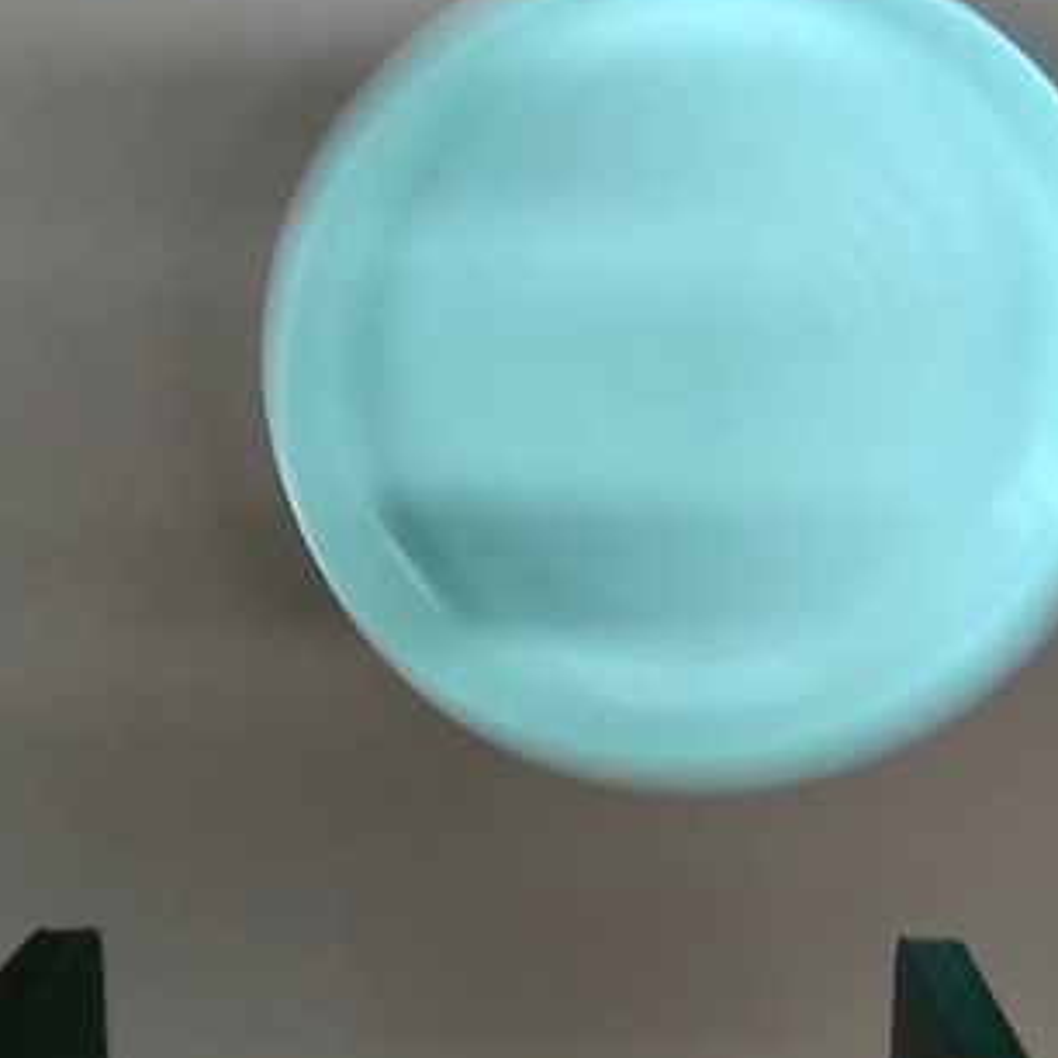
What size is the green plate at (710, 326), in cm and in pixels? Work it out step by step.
Real size: about 18.9 cm
Opposite edges: (398, 668), (1017, 49)
Size in pixels = sqrt((1017 - 398)^2 + (668 - 49)^2) = 875 px
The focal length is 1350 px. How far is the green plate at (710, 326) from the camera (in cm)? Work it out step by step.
Distance = focal length * real size / size in pixels = 1350 * 18.9 / 875 = 29.2 cm
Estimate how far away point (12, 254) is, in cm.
28.1
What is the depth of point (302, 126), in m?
0.275
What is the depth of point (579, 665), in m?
0.322
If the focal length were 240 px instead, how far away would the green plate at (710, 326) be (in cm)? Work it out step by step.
Distance = focal length * real size / size in pixels = 240 * 18.9 / 875 = 5.2 cm
